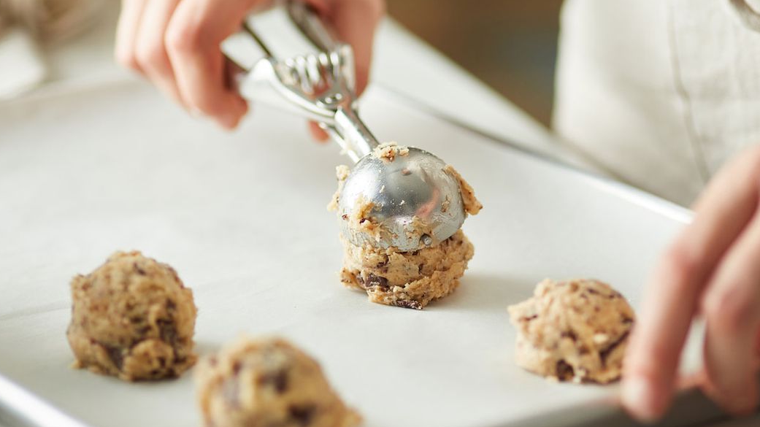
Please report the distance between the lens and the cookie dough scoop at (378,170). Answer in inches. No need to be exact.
25
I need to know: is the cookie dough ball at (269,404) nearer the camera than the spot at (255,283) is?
Yes
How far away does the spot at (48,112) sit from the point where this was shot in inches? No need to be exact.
33
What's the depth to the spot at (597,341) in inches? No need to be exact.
22
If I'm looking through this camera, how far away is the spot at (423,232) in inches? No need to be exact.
25
